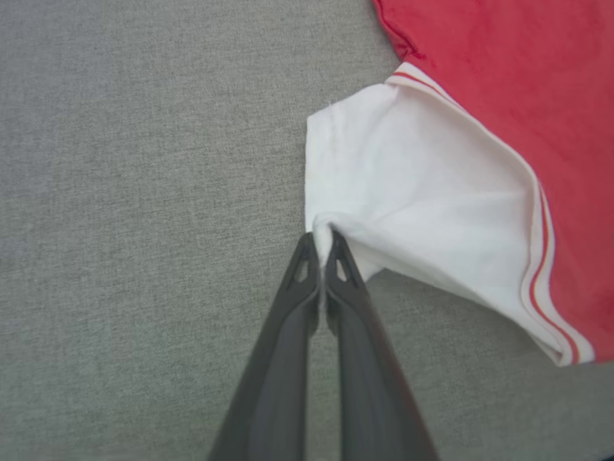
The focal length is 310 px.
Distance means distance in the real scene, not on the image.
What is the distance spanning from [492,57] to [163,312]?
0.213 meters

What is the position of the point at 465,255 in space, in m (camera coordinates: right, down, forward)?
(0.072, 0.011, 0.140)

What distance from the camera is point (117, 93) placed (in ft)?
0.497

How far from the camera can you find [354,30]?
17.0 cm

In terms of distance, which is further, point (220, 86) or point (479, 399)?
point (220, 86)

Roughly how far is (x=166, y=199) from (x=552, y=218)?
0.182 m

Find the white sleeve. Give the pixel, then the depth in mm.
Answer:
[413,193], 146 mm

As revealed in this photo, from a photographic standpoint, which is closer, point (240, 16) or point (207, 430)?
point (207, 430)

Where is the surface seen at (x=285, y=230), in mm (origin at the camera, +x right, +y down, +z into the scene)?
(-10, 0, 140)

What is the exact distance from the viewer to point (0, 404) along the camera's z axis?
120 millimetres

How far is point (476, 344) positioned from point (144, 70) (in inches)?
8.12

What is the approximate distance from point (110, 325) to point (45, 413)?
0.133ft

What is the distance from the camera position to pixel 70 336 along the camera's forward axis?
126 mm

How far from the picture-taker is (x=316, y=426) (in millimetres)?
128

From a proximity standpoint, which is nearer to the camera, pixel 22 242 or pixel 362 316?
pixel 362 316

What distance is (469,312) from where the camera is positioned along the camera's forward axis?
0.460ft

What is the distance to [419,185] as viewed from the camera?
147 mm

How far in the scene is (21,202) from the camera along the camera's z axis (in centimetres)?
13.6
